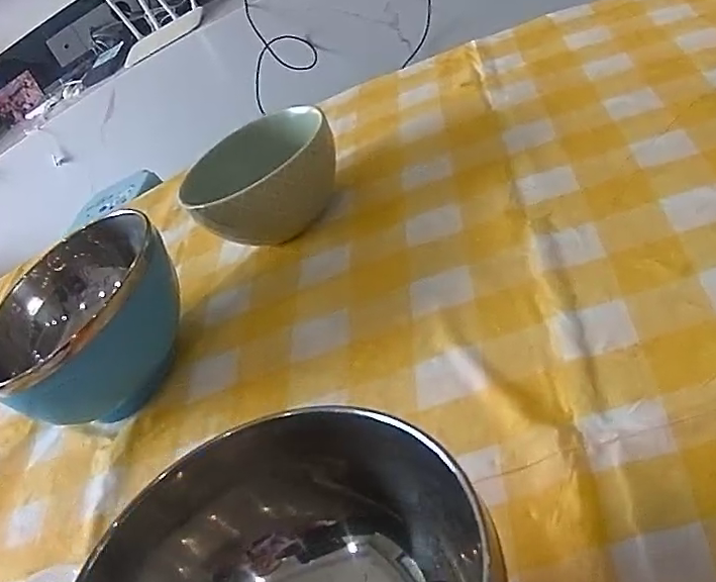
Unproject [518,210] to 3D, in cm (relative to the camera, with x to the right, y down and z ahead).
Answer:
(7.5, -3.9, 35.4)

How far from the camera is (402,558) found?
0.162m

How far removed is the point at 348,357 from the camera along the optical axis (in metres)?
0.330

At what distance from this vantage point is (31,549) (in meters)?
0.342

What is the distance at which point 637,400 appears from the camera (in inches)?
9.60

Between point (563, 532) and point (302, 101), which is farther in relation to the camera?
point (302, 101)

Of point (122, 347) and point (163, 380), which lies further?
point (163, 380)

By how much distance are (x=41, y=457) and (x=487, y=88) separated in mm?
343

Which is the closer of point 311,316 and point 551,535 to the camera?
point 551,535

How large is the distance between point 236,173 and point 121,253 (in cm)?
8.9

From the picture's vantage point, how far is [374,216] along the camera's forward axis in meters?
0.406

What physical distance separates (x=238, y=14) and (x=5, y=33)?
676 mm

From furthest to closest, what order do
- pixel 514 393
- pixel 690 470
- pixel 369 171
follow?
pixel 369 171 → pixel 514 393 → pixel 690 470

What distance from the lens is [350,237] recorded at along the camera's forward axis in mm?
400

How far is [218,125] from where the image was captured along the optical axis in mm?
1560

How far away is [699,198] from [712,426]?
0.125 metres

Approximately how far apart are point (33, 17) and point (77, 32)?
0.124 metres

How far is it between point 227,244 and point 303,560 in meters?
0.309

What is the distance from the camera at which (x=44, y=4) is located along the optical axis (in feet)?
5.286

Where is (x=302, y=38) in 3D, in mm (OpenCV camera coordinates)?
(-122, -504, 1456)

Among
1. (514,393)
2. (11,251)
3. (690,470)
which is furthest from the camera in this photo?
(11,251)

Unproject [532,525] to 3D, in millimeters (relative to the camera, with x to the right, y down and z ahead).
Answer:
(55, 74, 227)

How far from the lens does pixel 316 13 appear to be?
142.9 centimetres
